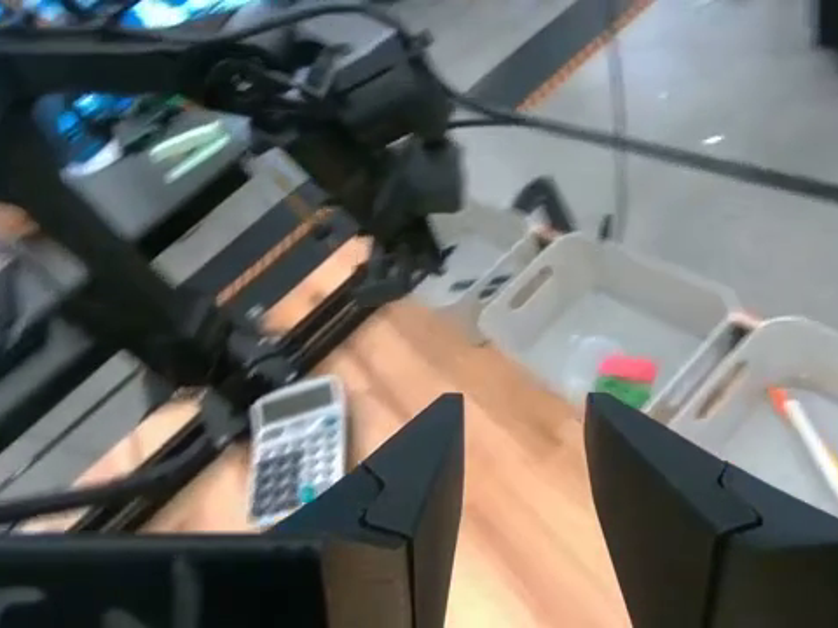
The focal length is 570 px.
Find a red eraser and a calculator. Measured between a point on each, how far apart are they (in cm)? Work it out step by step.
Red eraser: pixel (636, 368), depth ~ 51.8 cm
Calculator: pixel (299, 419), depth ~ 63.1 cm
Gap in the image plane ~ 35.0 cm
Depth gap = 63.1 - 51.8 = 11.3 cm
Distance = sqrt(gap in the image plane**2 + depth gap**2) = sqrt(35.0**2 + 11.3**2) = 36.8 cm
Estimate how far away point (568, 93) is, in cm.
262.6
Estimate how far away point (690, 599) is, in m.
0.068
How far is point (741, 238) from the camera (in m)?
1.649
